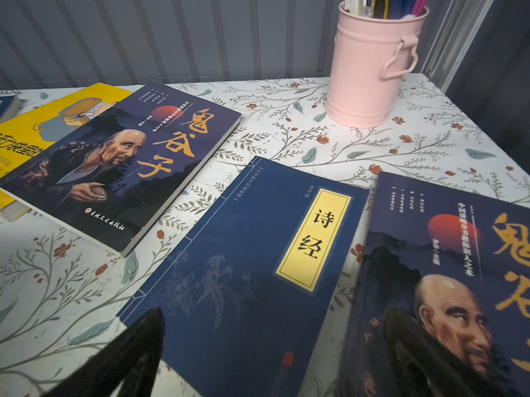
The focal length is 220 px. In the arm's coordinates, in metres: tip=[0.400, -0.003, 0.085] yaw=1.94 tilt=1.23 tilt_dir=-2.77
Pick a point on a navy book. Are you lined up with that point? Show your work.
Navy book: pixel (251, 267)
Going straight down, the gripper lands at: (278, 355)
Error right in the picture ≈ -0.021 m
Error up in the picture ≈ 0.055 m
Picture right, in the arm's axes = (cos(yaw), sin(yaw)) = (cos(1.94), sin(1.94)) = (-0.361, 0.933)
Picture up, in the arm's axes = (-sin(yaw), cos(yaw)) = (-0.933, -0.361)
Move = error right × picture right + error up × picture up = -0.021 × (-0.361, 0.933) + 0.055 × (-0.933, -0.361) = (-0.044, -0.039) m
New position = tip + move = (0.400, -0.003) + (-0.044, -0.039) = (0.356, -0.042) m
Distance to move = √((-0.044)² + (-0.039)²) = 0.059 m
Lined up (within 0.02 m)? 0.059 ≥ 0.02, so no
